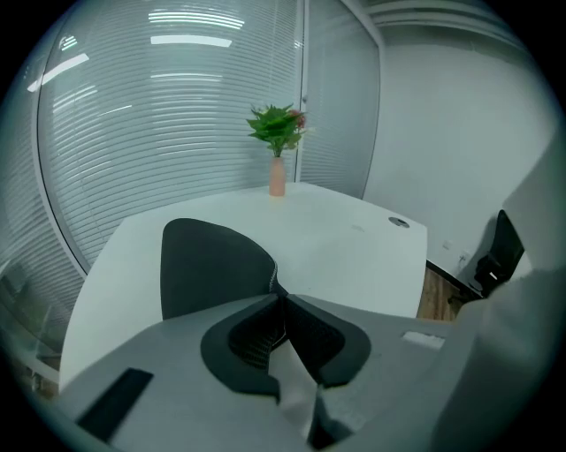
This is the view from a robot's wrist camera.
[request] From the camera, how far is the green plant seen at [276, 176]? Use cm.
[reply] 45 cm
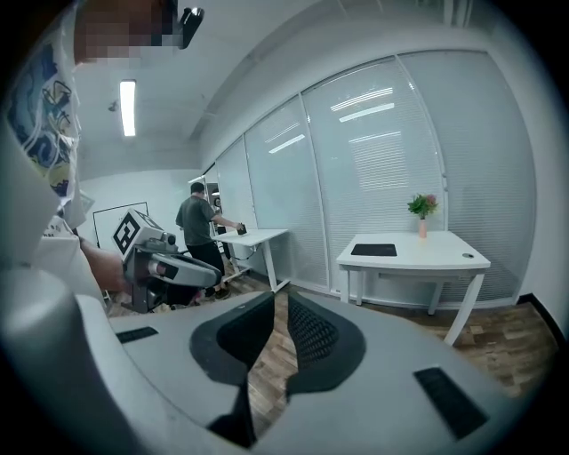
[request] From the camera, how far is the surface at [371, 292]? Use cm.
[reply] 118 cm
